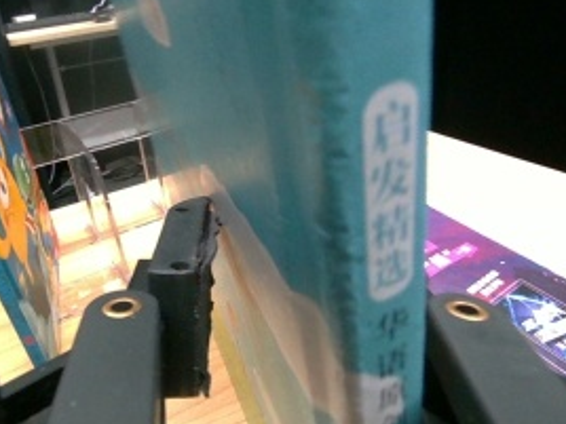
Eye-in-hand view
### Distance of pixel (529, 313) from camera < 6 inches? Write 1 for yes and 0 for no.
0

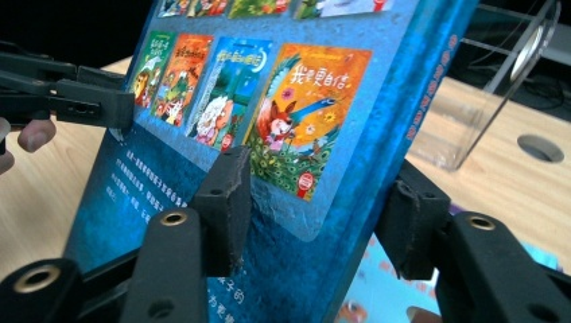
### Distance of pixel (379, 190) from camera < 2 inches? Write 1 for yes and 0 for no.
0

